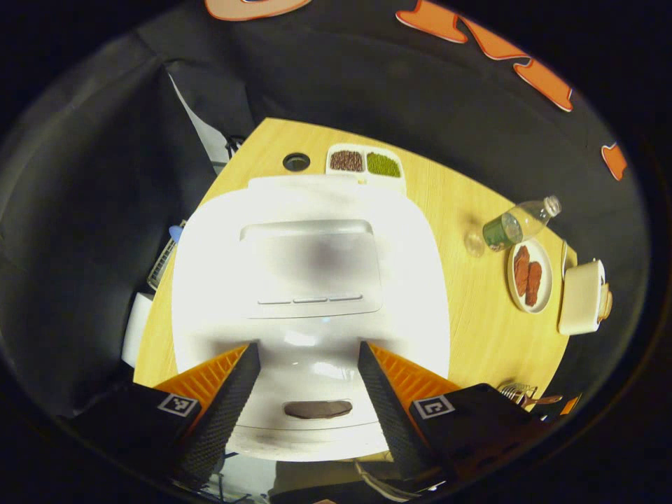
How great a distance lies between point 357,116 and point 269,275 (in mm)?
533

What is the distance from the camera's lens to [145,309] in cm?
61.8

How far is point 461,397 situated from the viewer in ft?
0.229

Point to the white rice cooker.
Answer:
[308, 280]

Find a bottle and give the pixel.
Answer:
[518,223]

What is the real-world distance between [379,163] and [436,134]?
0.649 feet

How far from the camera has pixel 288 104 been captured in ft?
1.621

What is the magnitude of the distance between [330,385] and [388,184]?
1.260 ft

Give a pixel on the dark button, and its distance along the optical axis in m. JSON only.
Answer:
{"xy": [318, 409], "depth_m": 0.137}

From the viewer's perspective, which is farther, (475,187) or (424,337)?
(475,187)

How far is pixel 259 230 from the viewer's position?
0.593 feet

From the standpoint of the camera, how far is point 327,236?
0.606 ft

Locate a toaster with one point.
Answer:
(581,297)

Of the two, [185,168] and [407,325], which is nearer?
[407,325]

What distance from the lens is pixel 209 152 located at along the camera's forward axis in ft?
2.945

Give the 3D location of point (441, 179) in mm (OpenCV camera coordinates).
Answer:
(249, -188, 454)

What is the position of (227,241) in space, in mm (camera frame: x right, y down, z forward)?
(-92, -10, 174)

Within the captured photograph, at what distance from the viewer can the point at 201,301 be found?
0.499 feet

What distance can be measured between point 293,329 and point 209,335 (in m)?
0.068

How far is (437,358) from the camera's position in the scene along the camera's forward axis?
156 millimetres

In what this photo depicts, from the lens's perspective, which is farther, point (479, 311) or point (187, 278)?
point (479, 311)
